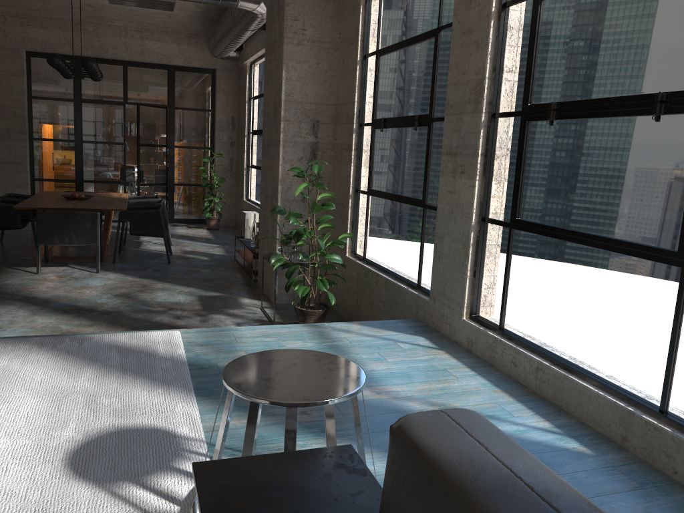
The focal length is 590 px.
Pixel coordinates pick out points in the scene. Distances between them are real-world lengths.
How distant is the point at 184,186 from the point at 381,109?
25.7 feet

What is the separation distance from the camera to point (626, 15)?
2587 millimetres

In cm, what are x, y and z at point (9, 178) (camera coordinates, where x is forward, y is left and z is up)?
(1086, 610, 144)

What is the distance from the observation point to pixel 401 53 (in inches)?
188

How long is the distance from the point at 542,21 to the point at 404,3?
1860mm

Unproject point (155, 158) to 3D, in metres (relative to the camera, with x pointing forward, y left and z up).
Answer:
(11.63, 3.65, 1.92)

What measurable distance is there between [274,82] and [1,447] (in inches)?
189

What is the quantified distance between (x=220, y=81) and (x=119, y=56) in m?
1.89

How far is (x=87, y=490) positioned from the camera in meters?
1.98

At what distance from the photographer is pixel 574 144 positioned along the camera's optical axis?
2897mm

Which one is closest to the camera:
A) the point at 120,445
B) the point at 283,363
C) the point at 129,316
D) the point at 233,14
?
the point at 283,363

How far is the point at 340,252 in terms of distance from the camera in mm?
6008

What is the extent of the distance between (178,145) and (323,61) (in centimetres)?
670

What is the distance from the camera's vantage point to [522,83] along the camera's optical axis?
3289 millimetres

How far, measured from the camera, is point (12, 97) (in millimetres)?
10642

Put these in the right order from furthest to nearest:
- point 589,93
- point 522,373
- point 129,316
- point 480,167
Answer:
point 129,316, point 480,167, point 522,373, point 589,93

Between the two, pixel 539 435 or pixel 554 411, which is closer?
pixel 539 435

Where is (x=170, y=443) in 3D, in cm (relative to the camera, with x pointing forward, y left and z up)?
(233, 67, -73)

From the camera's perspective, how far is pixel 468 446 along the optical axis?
1.00 meters

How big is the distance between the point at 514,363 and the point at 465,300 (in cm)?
61

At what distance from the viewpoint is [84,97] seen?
1123 centimetres

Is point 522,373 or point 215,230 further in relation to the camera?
point 215,230

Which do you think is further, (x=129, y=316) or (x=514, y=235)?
(x=129, y=316)
